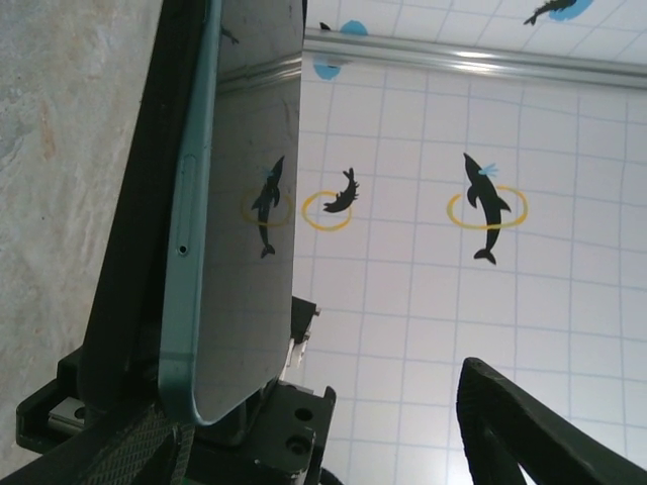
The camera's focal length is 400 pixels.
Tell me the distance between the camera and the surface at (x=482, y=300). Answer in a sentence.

The range from the camera to the surface at (x=482, y=300) is 25.0 inches.

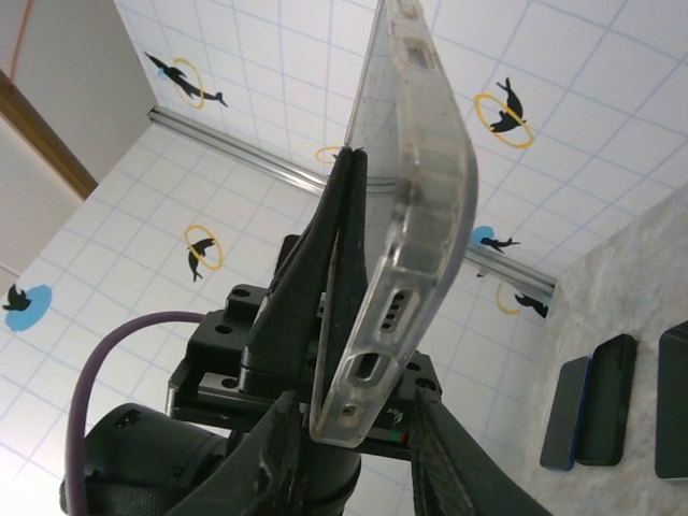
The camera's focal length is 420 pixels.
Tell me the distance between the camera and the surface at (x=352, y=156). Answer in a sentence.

The range from the camera to the surface at (x=352, y=156) is 5.7 inches.

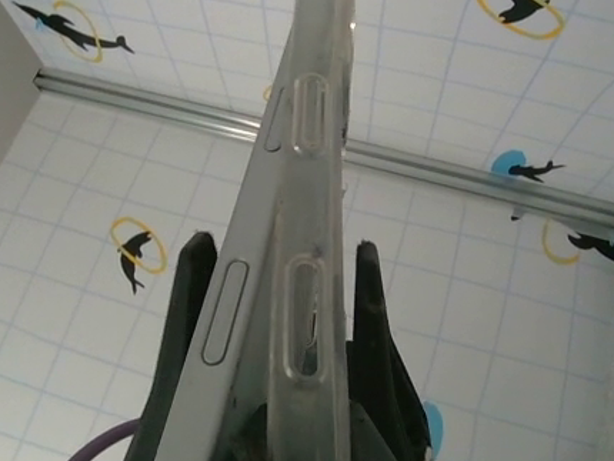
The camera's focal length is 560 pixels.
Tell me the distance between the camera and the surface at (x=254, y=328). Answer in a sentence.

The range from the camera to the surface at (x=254, y=328) is 3.6 inches.

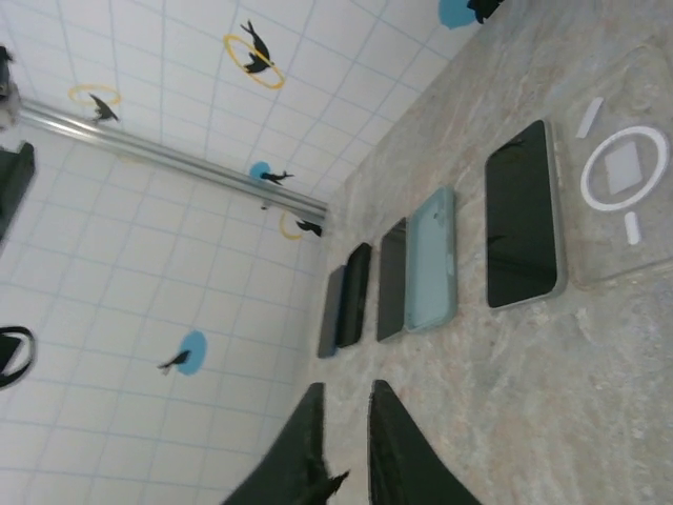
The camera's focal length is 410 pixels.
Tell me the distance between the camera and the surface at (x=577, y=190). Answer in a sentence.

The range from the camera to the surface at (x=577, y=190) is 11.1 inches.

